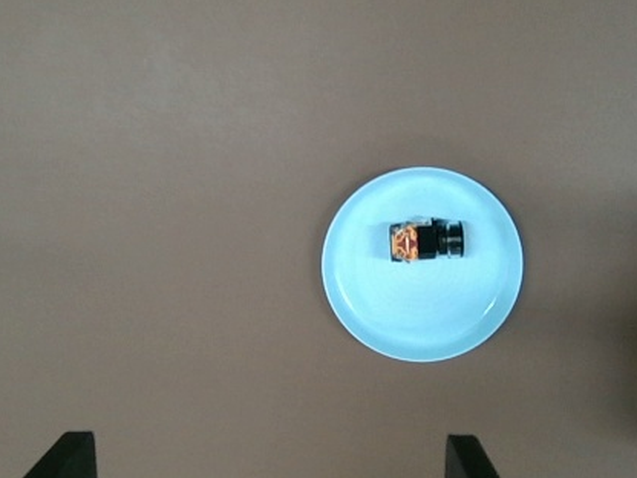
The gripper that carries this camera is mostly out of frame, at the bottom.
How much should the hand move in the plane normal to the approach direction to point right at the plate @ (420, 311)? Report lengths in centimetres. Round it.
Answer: right by 12 centimetres, down by 4 centimetres
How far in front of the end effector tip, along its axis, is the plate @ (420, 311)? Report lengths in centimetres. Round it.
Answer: 41 centimetres
